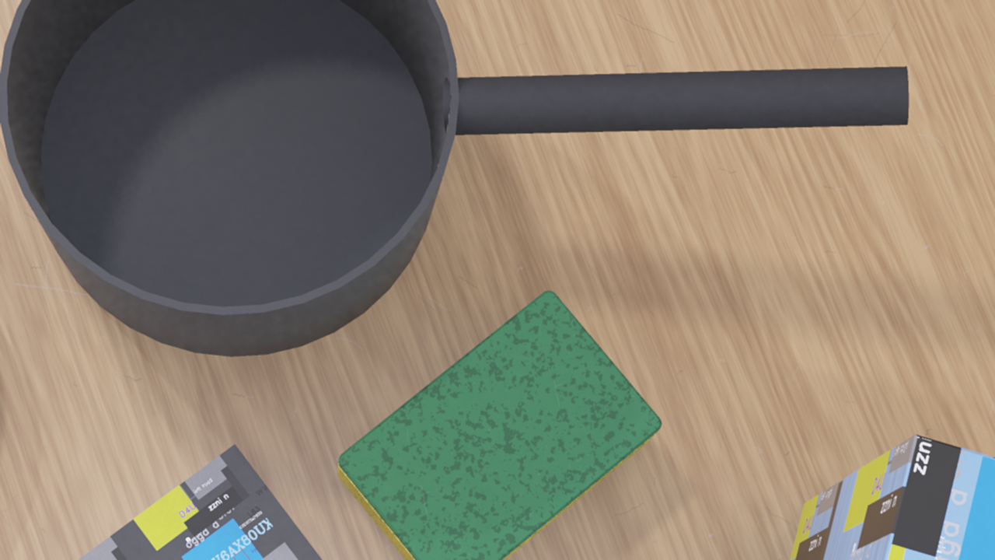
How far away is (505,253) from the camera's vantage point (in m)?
0.974

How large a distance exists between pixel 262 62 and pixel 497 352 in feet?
0.531

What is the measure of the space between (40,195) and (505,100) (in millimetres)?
193

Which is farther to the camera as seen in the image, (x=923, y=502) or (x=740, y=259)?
(x=740, y=259)

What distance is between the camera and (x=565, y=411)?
3.029 ft

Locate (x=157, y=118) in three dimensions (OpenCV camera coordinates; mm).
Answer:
(-139, -66, 971)

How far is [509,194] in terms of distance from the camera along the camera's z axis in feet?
3.214

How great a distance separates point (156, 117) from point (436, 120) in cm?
11.7

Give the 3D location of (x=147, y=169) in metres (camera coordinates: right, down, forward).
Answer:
(-0.142, -0.045, 0.966)

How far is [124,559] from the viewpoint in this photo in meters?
0.901

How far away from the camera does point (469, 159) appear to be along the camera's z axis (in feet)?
3.220

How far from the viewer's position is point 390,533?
3.023ft

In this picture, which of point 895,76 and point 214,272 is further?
point 214,272

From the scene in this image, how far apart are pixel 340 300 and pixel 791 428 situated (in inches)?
7.85

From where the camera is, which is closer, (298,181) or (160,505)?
(160,505)

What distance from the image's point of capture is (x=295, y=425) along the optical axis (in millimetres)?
952

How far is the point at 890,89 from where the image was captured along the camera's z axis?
87.0 centimetres

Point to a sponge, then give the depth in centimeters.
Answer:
[499,441], 91.9 centimeters
